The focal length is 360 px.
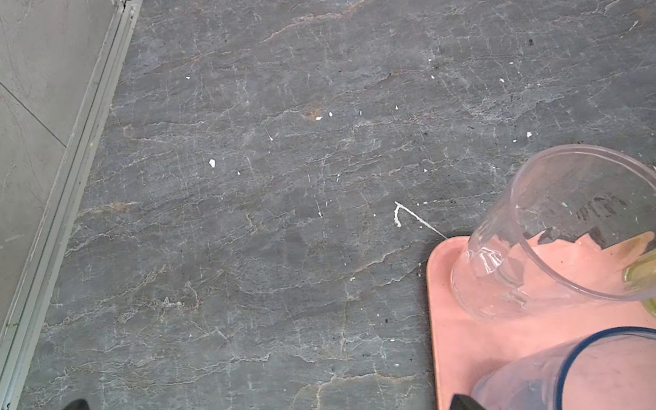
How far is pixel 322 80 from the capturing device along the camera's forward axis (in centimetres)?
43.4

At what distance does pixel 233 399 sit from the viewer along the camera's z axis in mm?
289

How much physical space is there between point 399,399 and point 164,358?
20.7 cm

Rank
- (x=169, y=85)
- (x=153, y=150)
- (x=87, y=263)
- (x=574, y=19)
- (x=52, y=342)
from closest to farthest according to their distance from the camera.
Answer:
(x=52, y=342) → (x=87, y=263) → (x=153, y=150) → (x=169, y=85) → (x=574, y=19)

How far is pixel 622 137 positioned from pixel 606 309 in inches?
6.73

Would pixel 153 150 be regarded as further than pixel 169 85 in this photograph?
No

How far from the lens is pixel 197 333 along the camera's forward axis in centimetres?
30.9

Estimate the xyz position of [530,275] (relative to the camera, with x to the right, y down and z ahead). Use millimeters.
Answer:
(107, 36, 212)

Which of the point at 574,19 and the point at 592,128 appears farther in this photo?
the point at 574,19

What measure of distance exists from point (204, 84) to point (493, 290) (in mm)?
372

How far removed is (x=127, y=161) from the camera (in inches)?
15.12

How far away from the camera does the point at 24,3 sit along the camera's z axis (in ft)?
1.228

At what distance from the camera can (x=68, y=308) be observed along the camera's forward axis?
313 millimetres

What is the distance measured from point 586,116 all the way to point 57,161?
2.046 ft

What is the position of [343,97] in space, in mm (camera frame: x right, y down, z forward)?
(14, -116, 424)

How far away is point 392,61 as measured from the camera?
1.466ft

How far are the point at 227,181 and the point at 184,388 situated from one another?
0.641 feet

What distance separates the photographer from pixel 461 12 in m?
0.479

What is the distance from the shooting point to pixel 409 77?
43.6 centimetres

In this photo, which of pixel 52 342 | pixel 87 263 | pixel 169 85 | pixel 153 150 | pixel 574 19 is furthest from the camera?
pixel 574 19

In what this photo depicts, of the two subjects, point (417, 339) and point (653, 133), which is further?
point (653, 133)

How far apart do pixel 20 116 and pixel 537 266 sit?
1.685 ft

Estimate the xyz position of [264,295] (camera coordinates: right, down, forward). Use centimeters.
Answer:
(-6.1, 7.9, 32.6)
